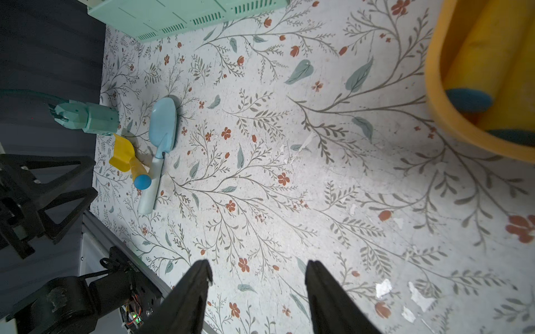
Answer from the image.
Judging by the photo, is the mint-green file holder located at (149,20) left of the gripper fingertips or right of them?
A. right
B. left
-> B. left
Direction in the image for moving the yellow shovel located at (123,160) to the mint-green file holder located at (149,20)? Select up or down.
A. up
B. down
-> A. up
Would moving the yellow shovel located at (123,160) left or right bring it to the horizontal centre of the image?
A. right
B. left
-> A. right
If the gripper travels 200 millimetres the way it's pointing, do its fingertips pass the point level with the yellow shovel located at (123,160)?
A. No
B. Yes
-> A. No
Does forward motion of 100 millimetres put the gripper's fingertips on the far side of the point level with the mint-green file holder located at (149,20)?
A. Yes
B. No
-> B. No
